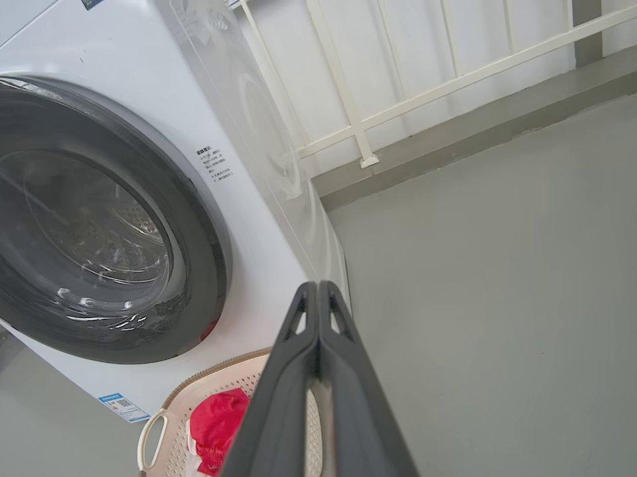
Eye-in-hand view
Operator: Please determine whether the spot at <486, 230> is closer to the camera than the spot at <8, 355>.
Robot: yes
Operator: How far back from the lens is the spot at <219, 194>?
Robot: About 45.2 centimeters from the camera.
Operator: Guess how far the spot at <169, 354> is from the lens.
Robot: 57.3 centimeters from the camera.
Operator: I'd like the distance from the camera to the spot at <38, 44>.
Robot: That's 35.1 centimeters.
Operator: what is distance between the spot at <438, 375> and the spot at <169, 354>
Robot: Roughly 47.3 centimeters in a straight line.
